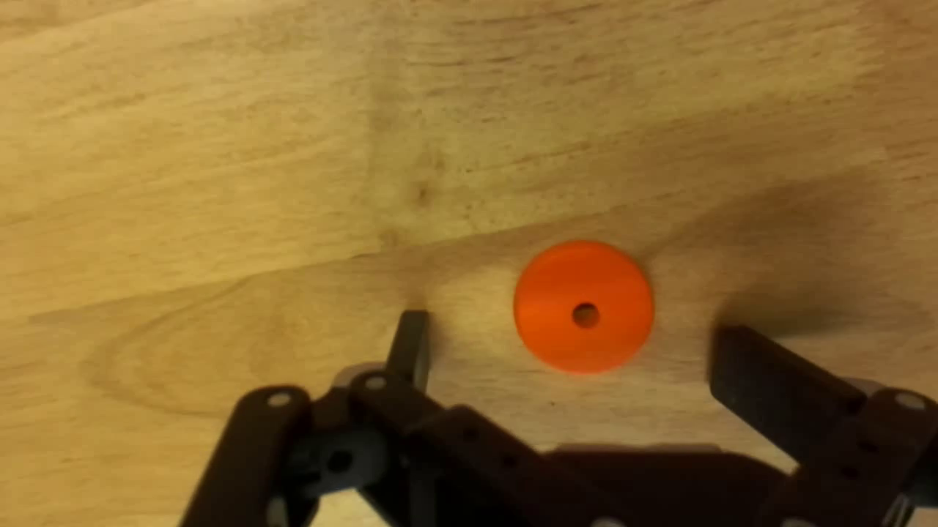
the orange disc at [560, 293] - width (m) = 0.036
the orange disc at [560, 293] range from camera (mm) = 140
